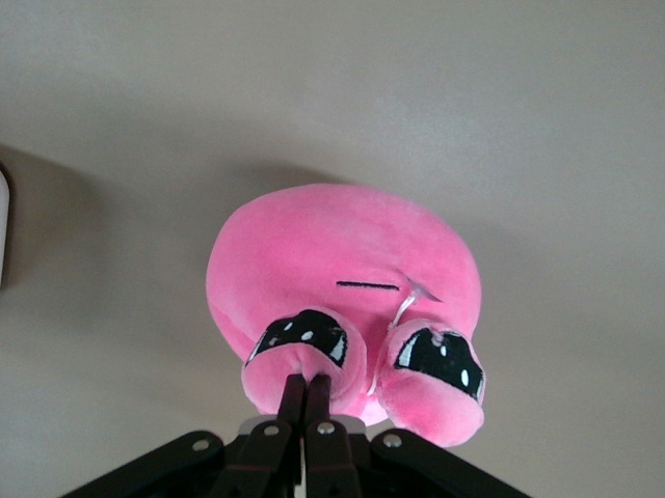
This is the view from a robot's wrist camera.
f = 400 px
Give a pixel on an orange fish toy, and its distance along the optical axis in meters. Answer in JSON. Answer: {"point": null, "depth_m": null}
